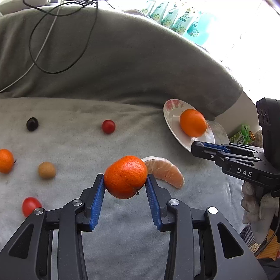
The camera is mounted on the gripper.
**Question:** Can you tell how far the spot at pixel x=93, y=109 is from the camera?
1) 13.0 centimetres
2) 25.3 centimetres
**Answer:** 2) 25.3 centimetres

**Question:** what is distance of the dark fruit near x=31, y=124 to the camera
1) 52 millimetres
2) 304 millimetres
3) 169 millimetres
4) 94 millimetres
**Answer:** 3) 169 millimetres

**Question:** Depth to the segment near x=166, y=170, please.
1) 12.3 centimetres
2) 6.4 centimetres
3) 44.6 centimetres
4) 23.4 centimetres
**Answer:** 4) 23.4 centimetres

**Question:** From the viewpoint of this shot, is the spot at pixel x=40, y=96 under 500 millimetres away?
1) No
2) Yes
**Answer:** 2) Yes

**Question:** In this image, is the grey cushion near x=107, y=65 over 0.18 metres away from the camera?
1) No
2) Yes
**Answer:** 2) Yes

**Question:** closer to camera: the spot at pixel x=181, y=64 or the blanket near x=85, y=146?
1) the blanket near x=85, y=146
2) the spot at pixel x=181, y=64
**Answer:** 1) the blanket near x=85, y=146

